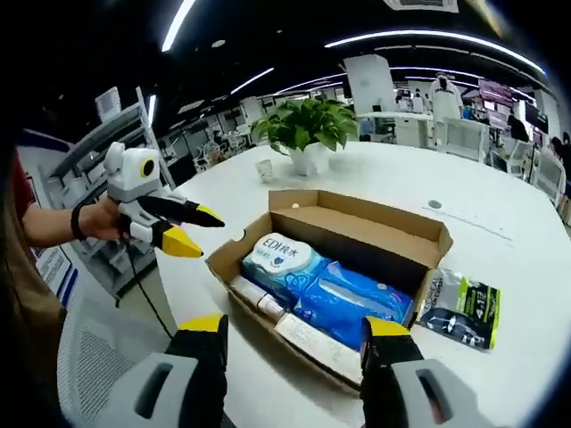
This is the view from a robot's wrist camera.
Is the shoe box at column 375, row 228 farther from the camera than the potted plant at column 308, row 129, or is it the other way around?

potted plant

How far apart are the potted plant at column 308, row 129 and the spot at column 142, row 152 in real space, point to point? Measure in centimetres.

50.1

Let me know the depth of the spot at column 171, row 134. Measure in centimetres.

452.1

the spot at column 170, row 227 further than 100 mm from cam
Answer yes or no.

yes

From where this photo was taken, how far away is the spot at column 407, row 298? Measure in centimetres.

18.8

